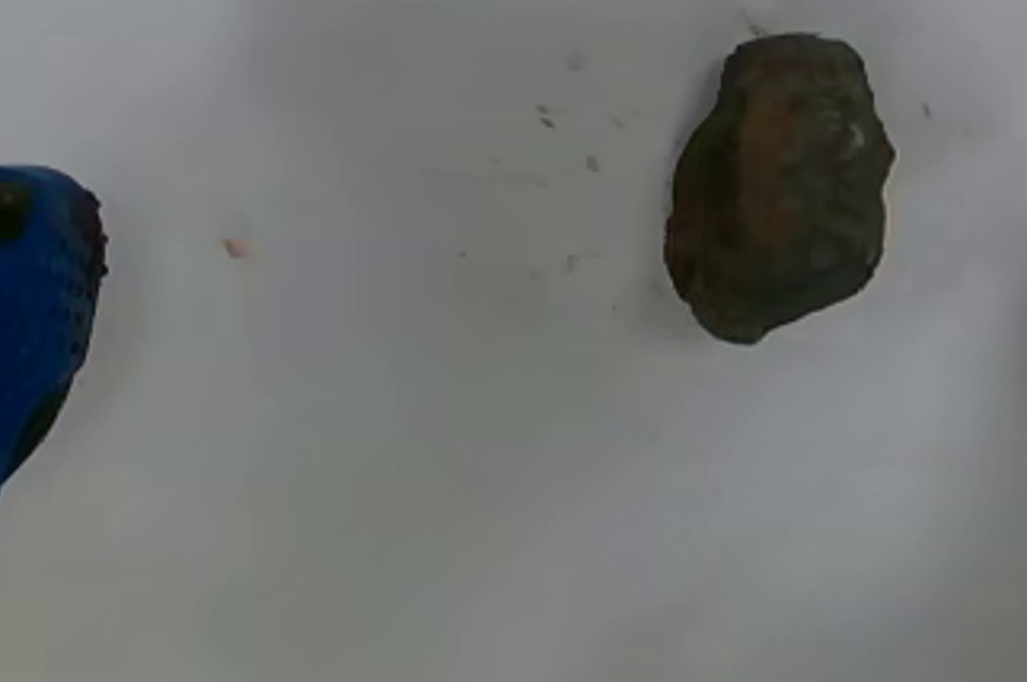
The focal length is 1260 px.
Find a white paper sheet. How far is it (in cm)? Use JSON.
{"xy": [428, 603], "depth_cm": 16.1}
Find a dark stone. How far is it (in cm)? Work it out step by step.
Location: (776, 234)
Endpoints: (763, 336), (797, 35)
Apparent size = √((797 - 763)² + (336 - 35)²) = 303 px
True size ≈ 2.9 cm
Distance from the camera = focal length × true size / apparent size = 1260 × 2.9 / 303 = 12.1 cm
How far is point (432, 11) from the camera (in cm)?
12.9
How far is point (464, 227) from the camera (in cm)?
13.9
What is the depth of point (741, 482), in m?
0.149
